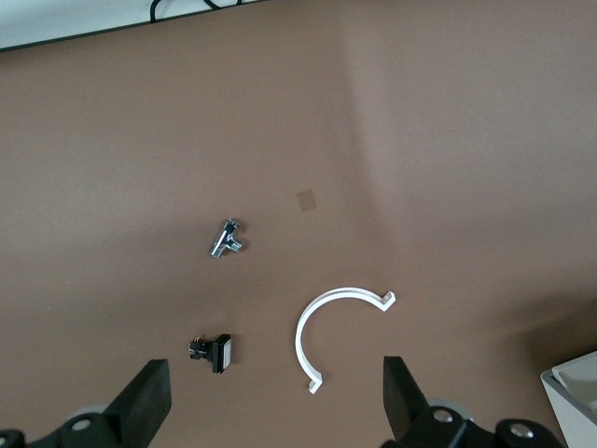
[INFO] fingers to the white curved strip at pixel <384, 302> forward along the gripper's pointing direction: 37.3 centimetres
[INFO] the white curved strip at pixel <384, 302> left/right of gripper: right
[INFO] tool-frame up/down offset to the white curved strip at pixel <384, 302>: 8.3 centimetres down
